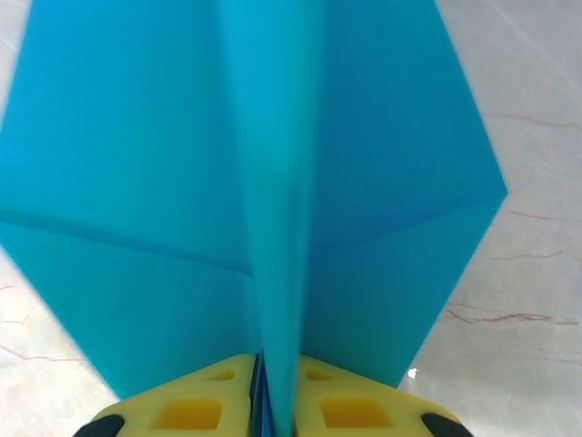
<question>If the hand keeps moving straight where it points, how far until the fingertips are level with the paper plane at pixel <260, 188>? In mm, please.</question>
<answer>roughly 14 millimetres</answer>
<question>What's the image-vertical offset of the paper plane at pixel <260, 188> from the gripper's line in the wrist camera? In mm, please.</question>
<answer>42 millimetres up</answer>
